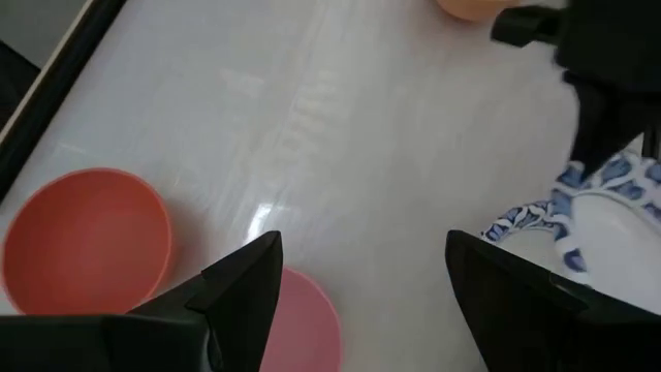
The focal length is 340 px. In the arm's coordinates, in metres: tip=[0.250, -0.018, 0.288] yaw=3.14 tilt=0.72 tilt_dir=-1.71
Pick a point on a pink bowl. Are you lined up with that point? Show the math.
Pink bowl: pixel (309, 320)
Where the gripper would land if it went straight down: (318, 294)
Offset right in the image ≈ -0.007 m
Offset up in the image ≈ -0.024 m
Image right, in the arm's axes = (cos(yaw), sin(yaw)) = (cos(3.14), sin(3.14)) = (-1.000, 0.002)
Image up, in the arm's axes = (-sin(yaw), cos(yaw)) = (-0.002, -1.000)
Move = offset right * image right + offset up * image up = -0.007 * (-1.000, 0.002) + (-0.024) * (-0.002, -1.000) = (0.007, 0.024) m
Target = tip + move = (0.250, -0.018) + (0.007, 0.024) = (0.257, 0.006) m
Distance to move = sqrt(0.007^2 + 0.024^2) = 0.025 m
Lined up (within 0.02 m)? 0.025 >= 0.02, so no
